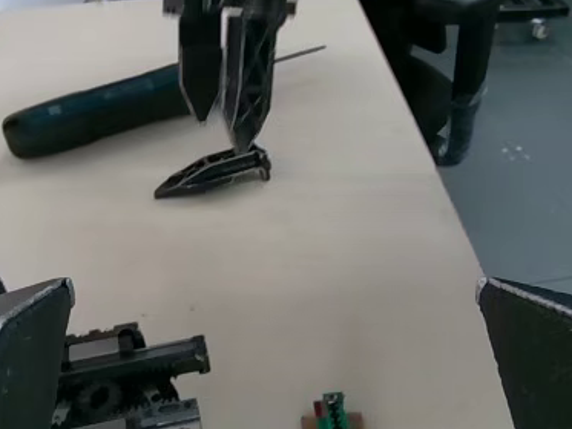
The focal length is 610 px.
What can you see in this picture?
You can see a pale tabletop with a dark cylindrical object, black mechanical parts and a small green and red item on it, with your gripper's dark fingers at the left and right edges and a grey floor beyond the table.

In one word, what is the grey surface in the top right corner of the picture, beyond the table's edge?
Floor

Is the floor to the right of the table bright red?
No, it's grey.

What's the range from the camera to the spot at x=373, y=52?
55 cm

